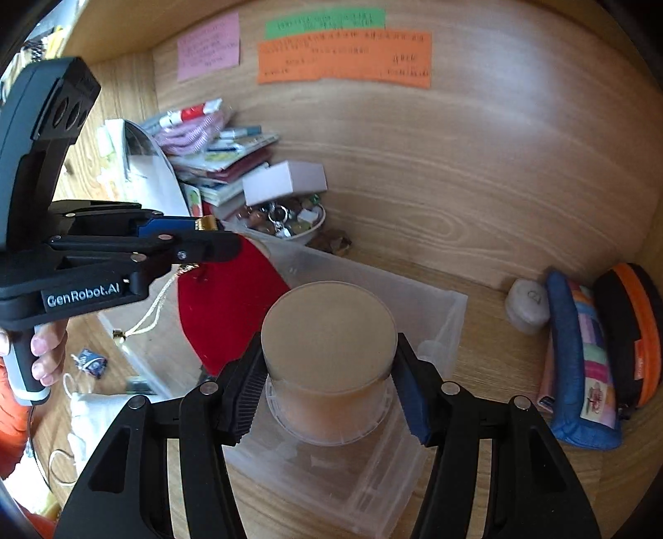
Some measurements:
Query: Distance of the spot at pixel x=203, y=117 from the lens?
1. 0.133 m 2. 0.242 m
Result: 2. 0.242 m
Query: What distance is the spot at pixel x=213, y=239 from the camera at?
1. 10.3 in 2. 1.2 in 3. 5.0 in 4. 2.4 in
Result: 3. 5.0 in
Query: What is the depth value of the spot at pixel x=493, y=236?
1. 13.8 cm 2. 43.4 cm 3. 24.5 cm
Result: 3. 24.5 cm
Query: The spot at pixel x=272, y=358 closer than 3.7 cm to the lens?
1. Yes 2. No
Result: 2. No
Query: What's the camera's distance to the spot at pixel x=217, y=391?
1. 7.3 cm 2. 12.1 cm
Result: 1. 7.3 cm
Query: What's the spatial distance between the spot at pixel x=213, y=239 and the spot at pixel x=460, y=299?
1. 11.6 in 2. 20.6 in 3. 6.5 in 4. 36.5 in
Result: 3. 6.5 in
